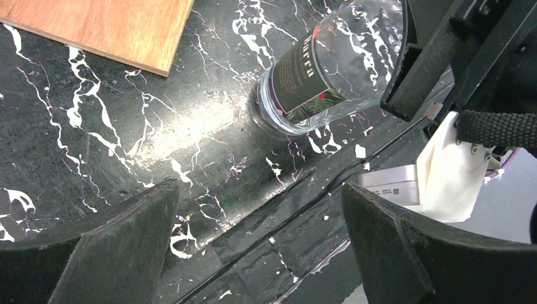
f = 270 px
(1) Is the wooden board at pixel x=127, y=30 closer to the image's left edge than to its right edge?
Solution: yes
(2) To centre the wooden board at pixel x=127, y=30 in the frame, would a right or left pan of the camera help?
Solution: left
